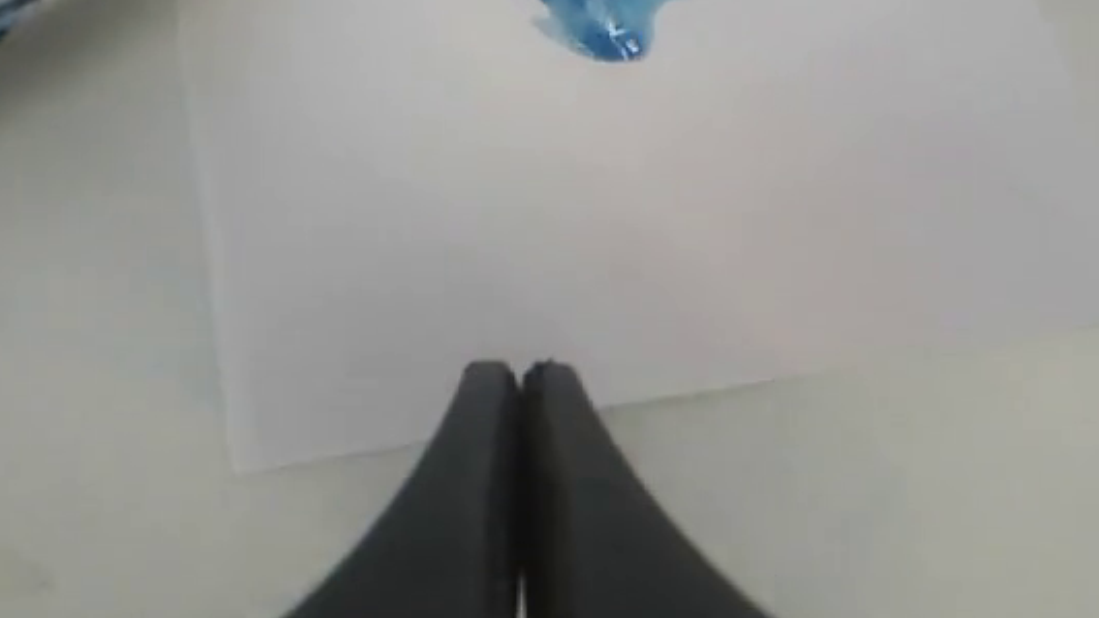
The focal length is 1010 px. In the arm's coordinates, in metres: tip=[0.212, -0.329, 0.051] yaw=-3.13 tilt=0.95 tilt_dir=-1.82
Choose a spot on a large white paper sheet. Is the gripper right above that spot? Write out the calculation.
Large white paper sheet: at (676, 255)
Spot straight below the gripper: (434, 506)
Error right in the picture ≈ 0.044 m
Error up in the picture ≈ 0.047 m
Picture right, in the arm's axes = (cos(yaw), sin(yaw)) = (cos(-3.13), sin(-3.13)) = (-1.000, -0.012)
Picture up, in the arm's axes = (-sin(yaw), cos(yaw)) = (0.012, -1.000)
Move = error right × picture right + error up × picture up = 0.044 × (-1.000, -0.012) + 0.047 × (0.012, -1.000) = (-0.043, -0.048) m
Goal = tip + move = (0.212, -0.329) + (-0.043, -0.048) = (0.169, -0.377) m
Length of the move = √((-0.043)² + (-0.048)²) = 0.064 m
Lined up (within 0.02 m)? 0.064 ≥ 0.02, so no
